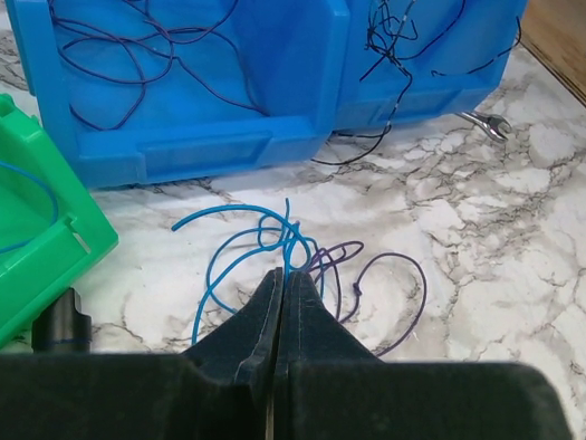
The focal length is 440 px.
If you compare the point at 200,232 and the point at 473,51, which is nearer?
the point at 200,232

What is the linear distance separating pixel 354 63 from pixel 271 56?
0.064 metres

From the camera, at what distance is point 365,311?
0.288 meters

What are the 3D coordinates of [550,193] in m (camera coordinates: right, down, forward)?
(0.247, -0.025, 0.407)

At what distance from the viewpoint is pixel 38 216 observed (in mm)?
237

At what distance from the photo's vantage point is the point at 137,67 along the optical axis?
299mm

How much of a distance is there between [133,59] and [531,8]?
1.562 feet

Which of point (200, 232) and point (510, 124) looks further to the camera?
point (510, 124)

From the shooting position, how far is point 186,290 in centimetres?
25.4

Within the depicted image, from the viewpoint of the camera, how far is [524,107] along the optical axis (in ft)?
1.472

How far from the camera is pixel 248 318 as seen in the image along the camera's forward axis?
0.099 m

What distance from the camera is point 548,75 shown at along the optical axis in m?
0.494

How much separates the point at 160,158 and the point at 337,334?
0.173m

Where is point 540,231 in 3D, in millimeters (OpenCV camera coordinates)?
(221, 10, 380)

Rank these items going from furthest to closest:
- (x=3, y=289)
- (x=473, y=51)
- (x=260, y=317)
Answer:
(x=473, y=51) > (x=3, y=289) > (x=260, y=317)

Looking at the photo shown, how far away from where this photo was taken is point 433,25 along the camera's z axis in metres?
0.364

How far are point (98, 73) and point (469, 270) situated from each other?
298mm

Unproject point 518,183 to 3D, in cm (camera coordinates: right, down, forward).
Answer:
(20.9, -3.4, 39.6)

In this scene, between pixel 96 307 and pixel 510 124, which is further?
pixel 510 124

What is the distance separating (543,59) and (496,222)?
25.5cm

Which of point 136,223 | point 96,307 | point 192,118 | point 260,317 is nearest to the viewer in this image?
point 260,317

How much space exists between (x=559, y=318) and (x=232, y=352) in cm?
35.6

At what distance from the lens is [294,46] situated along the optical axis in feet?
0.868
